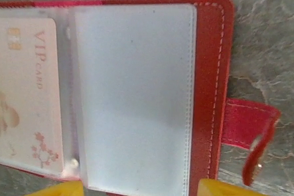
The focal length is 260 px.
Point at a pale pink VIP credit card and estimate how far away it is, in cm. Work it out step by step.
Pixel: (16, 95)
Endpoints: (10, 18), (33, 172)
Apparent span = sqrt((33 - 10)^2 + (172 - 18)^2) = 156 px
True span: about 9.2 cm
Depth = focal length * true span / apparent span = 260 * 9.2 / 156 = 15.3 cm
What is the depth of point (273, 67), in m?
0.10
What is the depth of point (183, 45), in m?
0.11
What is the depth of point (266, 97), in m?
0.11
